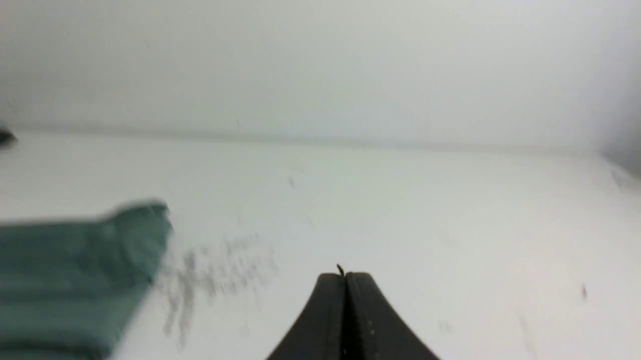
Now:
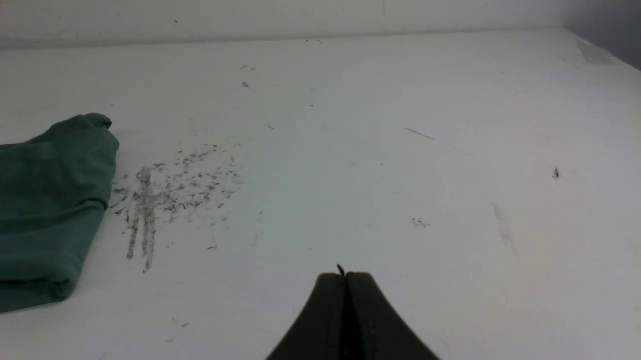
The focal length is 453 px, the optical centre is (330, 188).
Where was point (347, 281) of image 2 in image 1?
on the gripper
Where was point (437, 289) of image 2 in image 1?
out of view
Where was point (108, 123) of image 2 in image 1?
[166, 208]
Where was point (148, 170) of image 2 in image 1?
[194, 253]
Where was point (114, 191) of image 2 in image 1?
[163, 271]
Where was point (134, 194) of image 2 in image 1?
[179, 274]
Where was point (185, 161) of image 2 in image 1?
[228, 247]
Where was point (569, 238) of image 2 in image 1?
out of view
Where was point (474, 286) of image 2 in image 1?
out of view
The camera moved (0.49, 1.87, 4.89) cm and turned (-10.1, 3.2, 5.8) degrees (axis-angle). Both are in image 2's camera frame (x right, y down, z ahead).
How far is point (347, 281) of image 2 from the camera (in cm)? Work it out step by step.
Match in image 1: it moves with the camera, so can't triangulate
Depth ≈ 10.8 cm
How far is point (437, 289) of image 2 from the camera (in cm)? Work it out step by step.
Match in image 1: out of view, so can't triangulate
Depth ≈ 31.0 cm
